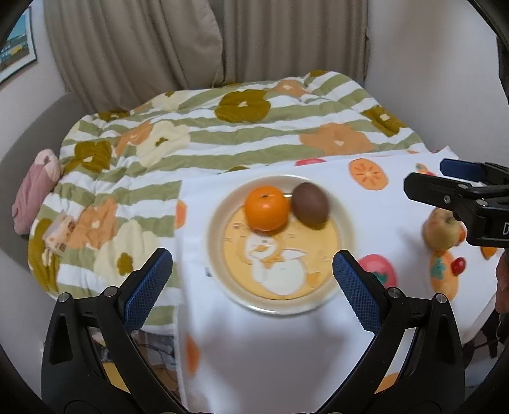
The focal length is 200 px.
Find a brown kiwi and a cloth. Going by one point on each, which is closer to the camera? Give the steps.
Brown kiwi: at (310, 205), depth: about 25.1 cm
Cloth: at (270, 350), depth: about 17.3 cm
Comparison: 17.3 < 25.1
Closer to the camera: cloth
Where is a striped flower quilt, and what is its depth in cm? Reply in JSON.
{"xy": [223, 133], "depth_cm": 74.4}
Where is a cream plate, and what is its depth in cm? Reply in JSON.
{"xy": [310, 300], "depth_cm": 18.5}
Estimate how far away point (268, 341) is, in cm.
18.0
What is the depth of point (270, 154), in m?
0.656
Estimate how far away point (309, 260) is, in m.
0.236
